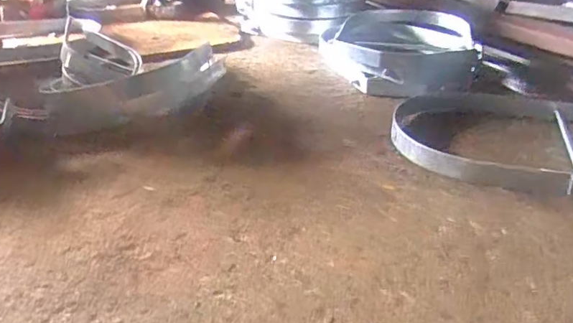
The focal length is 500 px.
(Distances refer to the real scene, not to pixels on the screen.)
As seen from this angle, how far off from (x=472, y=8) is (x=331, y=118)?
3.509 ft

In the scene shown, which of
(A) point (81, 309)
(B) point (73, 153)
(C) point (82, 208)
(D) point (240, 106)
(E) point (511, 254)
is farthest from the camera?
(D) point (240, 106)

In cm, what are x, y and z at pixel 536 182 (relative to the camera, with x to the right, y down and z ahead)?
(49.0, 4.1, 98.7)

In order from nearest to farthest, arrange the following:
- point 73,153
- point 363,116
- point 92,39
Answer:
point 73,153
point 363,116
point 92,39

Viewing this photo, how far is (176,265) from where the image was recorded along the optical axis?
0.801 m

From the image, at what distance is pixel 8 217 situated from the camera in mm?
931

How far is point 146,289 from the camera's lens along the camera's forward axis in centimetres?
75.0

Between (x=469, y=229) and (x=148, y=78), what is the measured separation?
0.788m

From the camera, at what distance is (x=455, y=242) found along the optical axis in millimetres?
867

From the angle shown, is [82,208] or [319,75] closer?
[82,208]

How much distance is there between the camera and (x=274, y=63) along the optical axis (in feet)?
5.755

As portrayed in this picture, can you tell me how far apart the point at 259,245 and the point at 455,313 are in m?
0.322

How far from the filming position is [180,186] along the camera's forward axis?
3.322 feet

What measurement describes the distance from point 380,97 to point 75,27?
1.141 m

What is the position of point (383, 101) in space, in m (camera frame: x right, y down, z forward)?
(0.271, -0.168, 1.405)

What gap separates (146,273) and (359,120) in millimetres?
713

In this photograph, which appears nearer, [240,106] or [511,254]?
[511,254]

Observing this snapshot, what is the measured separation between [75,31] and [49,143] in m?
0.778

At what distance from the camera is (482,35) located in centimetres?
182.0

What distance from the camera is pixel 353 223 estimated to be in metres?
0.912

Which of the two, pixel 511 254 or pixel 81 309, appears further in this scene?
pixel 511 254

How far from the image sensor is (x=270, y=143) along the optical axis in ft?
4.139

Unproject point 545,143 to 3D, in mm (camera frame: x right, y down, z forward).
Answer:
(592, -42, 1146)
